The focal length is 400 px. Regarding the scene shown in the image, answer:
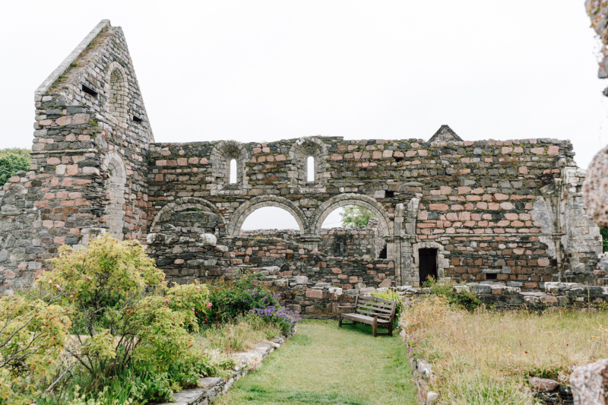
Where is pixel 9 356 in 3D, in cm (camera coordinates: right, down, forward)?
(-236, 124, 324)

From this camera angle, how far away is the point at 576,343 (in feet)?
18.0

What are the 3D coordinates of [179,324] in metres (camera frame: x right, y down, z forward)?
(-1.52, 1.50, 4.94)

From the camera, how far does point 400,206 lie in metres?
14.8

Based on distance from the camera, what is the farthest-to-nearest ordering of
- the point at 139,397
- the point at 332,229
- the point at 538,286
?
the point at 332,229
the point at 538,286
the point at 139,397

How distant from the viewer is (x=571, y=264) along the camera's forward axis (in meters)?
13.7

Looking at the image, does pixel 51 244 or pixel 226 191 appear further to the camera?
pixel 226 191

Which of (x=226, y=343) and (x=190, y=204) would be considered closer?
(x=226, y=343)

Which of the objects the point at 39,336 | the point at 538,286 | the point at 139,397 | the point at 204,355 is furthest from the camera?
the point at 538,286

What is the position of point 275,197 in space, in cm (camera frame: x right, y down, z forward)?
(-109, -20, 1547)

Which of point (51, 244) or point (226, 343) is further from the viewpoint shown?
point (51, 244)

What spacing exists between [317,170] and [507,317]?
9.37 meters

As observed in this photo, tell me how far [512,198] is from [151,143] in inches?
551

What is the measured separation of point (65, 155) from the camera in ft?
38.6

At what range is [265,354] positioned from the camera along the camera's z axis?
21.7 ft

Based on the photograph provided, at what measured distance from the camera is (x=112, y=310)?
15.5 feet

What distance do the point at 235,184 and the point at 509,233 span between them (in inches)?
410

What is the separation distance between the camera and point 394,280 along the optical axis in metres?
14.2

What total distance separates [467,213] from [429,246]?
1.88 metres

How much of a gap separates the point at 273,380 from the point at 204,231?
351 inches

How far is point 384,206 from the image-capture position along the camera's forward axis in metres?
15.1

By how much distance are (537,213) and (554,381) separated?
39.7ft

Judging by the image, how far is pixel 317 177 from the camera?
1565 cm
